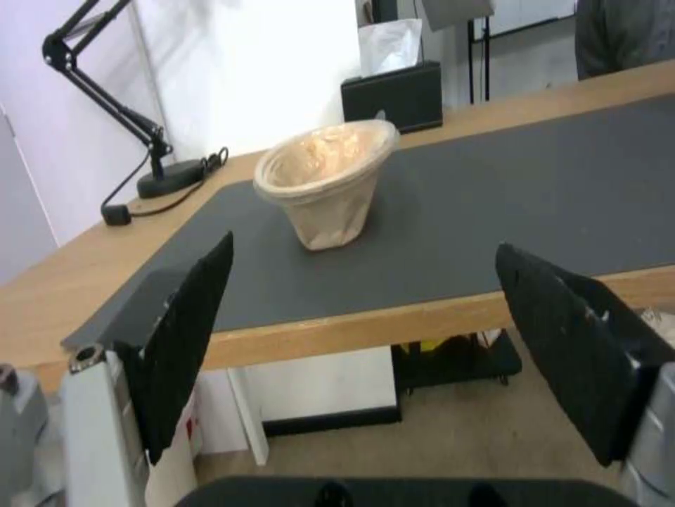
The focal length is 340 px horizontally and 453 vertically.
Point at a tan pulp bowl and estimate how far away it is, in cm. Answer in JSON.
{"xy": [328, 179], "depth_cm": 28.5}
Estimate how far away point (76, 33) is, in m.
0.67
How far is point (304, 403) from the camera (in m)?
1.21
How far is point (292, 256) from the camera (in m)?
0.36
